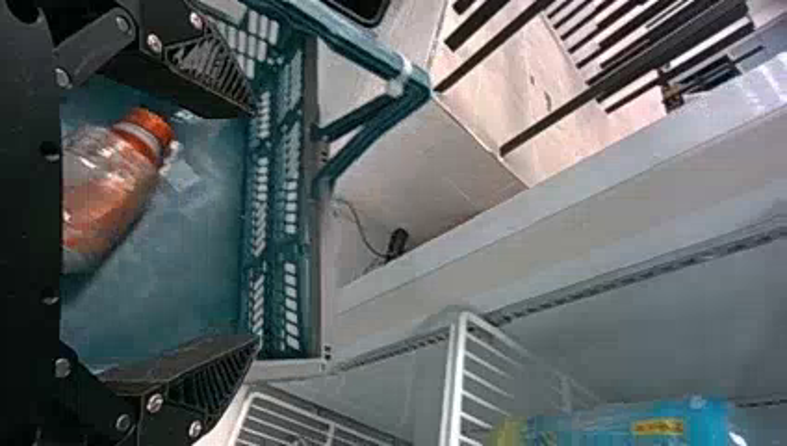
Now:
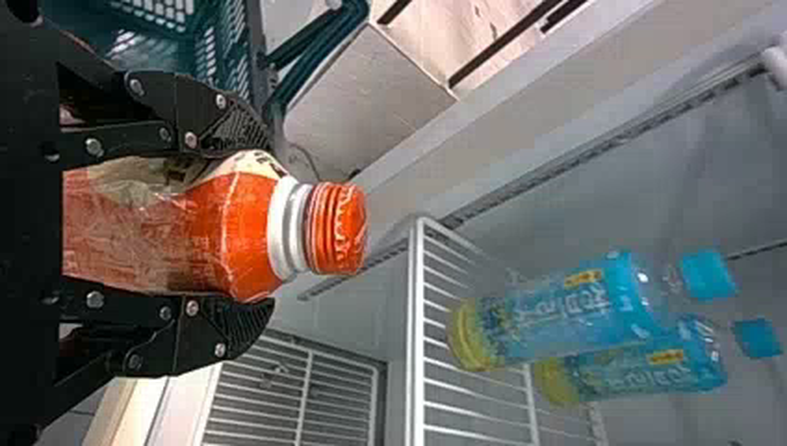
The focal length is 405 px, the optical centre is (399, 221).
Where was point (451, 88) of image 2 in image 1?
[503, 156]
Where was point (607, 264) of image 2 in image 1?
[692, 417]
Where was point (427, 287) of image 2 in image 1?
[466, 395]
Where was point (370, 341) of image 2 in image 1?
[395, 421]
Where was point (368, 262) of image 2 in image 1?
[402, 346]
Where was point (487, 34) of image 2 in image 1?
[541, 103]
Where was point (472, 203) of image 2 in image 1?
[524, 302]
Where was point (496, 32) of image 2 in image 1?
[550, 101]
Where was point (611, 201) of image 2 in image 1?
[687, 318]
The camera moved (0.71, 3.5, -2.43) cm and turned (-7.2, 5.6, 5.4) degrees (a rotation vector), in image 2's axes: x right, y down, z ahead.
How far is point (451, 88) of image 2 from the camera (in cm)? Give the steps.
Same point in image 1: (503, 156)
Lens distortion: small
With the camera's turn undone = (503, 156) rotated by (7.2, -5.6, -5.4) degrees = (455, 96)
Shift in y = 96 - 88 = 8 px, too small to triangulate
Depth ≈ 121.6 cm
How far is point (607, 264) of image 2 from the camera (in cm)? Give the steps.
Same point in image 1: (692, 417)
Lens distortion: small
With the camera's turn undone = (692, 417) rotated by (7.2, -5.6, -5.4) degrees = (637, 325)
Shift in y = 325 - 264 = 61 px
Pixels from centre = 325 - 221 = 104 px
Depth = (focal length * move down - pixels from centre * move ahead) / shift = (405 * 3.5 - 104 * (-2.43)) / 61 = (1417.5 - (-252.72)) / 61 = 1670.22 / 61 = 27.4 cm
